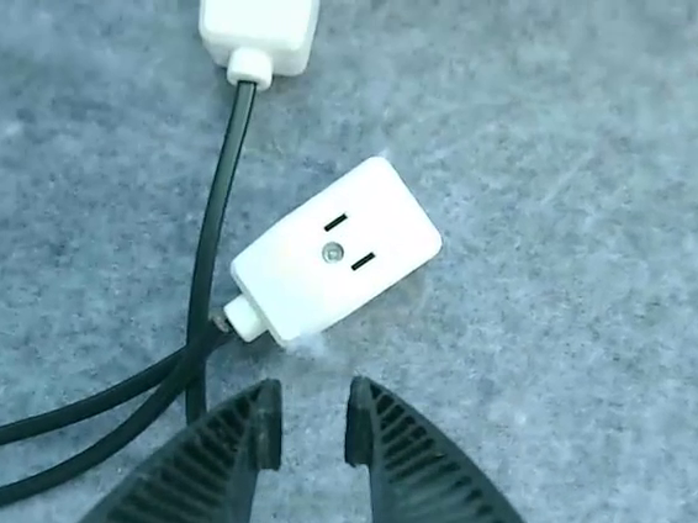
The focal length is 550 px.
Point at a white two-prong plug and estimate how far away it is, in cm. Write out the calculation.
Pixel: (361, 234)
Opposite edges: (232, 325), (413, 198)
Size in the image = √((413 − 232)² + (325 − 198)²) = 221 px
Physical size ≈ 5.5 cm
Depth = focal length × physical size ÷ size in the image = 550 × 5.5 ÷ 221 = 13.7 cm
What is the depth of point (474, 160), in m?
0.16
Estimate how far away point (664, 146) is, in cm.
15.6
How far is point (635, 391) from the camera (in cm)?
15.4
